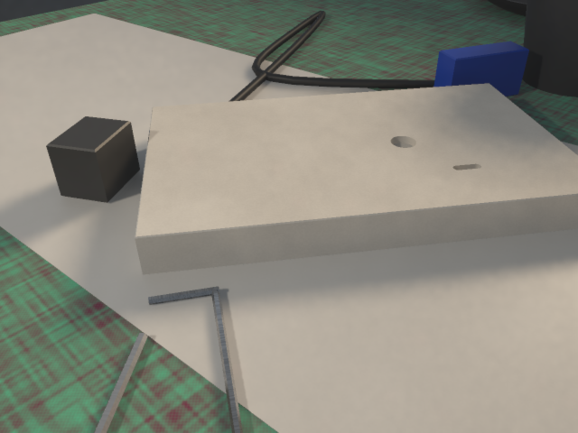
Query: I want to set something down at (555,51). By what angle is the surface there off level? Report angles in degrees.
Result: 82°
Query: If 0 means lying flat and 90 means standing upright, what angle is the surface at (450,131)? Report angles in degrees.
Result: 0°
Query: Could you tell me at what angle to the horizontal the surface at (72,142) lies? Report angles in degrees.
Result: 2°
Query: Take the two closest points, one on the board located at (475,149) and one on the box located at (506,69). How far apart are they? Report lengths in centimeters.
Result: 1.1 centimeters
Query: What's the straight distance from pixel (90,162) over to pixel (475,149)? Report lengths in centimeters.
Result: 17.9 centimeters
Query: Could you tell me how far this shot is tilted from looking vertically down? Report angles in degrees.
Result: 55°
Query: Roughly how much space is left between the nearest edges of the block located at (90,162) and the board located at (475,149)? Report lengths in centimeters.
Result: 0.7 centimeters
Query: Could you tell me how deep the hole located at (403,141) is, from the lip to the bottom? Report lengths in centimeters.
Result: 0.4 centimeters
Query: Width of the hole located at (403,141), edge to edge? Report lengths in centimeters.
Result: 1.3 centimeters
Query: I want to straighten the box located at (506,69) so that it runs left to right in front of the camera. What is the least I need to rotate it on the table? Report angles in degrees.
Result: 19°
